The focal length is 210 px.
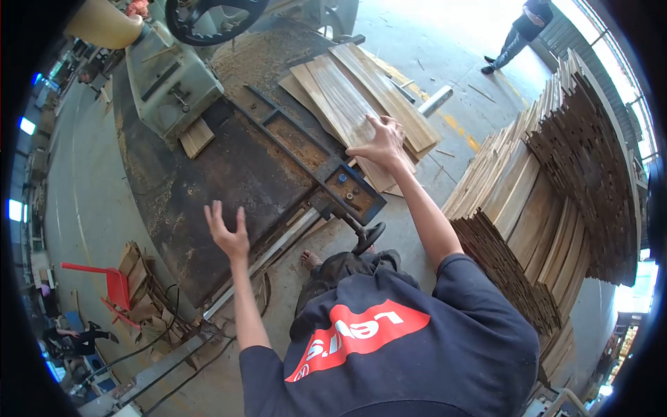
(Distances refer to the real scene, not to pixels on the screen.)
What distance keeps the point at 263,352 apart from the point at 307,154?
1.629 ft

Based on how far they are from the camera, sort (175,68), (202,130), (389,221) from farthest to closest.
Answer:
1. (389,221)
2. (202,130)
3. (175,68)

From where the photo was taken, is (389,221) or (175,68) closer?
(175,68)

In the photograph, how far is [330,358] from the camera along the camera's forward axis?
0.234 m

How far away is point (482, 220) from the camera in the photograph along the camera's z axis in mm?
701

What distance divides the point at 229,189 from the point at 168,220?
0.256 meters

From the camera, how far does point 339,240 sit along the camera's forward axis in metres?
1.395

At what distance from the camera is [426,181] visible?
1434 millimetres

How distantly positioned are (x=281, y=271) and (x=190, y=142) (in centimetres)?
104.7

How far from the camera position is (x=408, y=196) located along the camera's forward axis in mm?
435

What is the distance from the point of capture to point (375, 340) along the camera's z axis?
0.228m

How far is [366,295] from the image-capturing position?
1.183ft

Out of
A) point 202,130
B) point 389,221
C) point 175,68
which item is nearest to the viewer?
point 175,68

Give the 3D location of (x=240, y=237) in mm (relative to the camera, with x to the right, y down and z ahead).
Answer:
(-237, 62, 482)

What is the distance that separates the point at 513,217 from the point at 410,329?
0.758 m

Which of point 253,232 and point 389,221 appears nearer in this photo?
point 253,232

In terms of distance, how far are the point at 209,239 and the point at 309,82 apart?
555 millimetres

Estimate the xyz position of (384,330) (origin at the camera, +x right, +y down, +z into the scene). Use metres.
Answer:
(0.062, 0.156, 0.245)

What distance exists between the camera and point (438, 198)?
152.8 centimetres

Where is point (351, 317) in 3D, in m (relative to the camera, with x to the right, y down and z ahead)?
(0.021, 0.160, 0.294)

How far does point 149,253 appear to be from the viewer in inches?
51.27

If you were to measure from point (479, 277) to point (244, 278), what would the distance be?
486 millimetres

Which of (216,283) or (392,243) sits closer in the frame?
(216,283)
